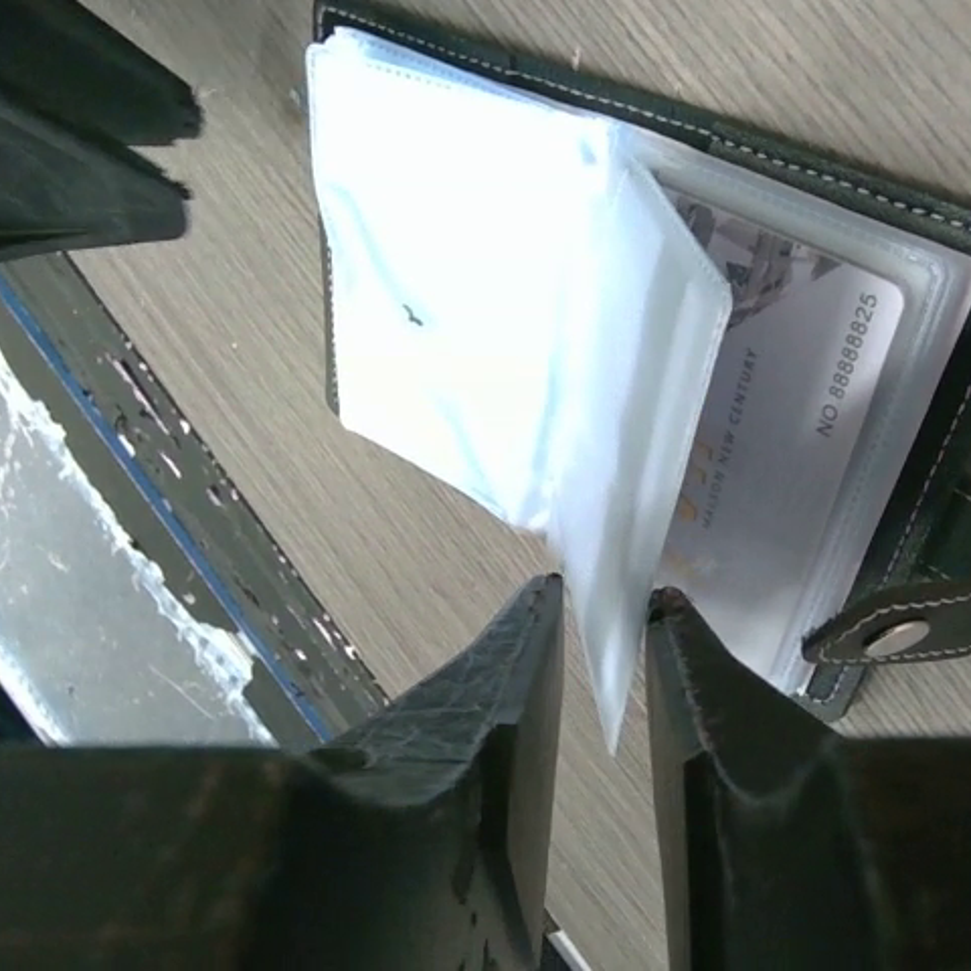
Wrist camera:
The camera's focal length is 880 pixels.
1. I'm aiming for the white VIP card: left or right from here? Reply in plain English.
Hmm, right.
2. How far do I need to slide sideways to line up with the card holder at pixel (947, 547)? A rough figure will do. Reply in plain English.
It's 6 centimeters to the right.
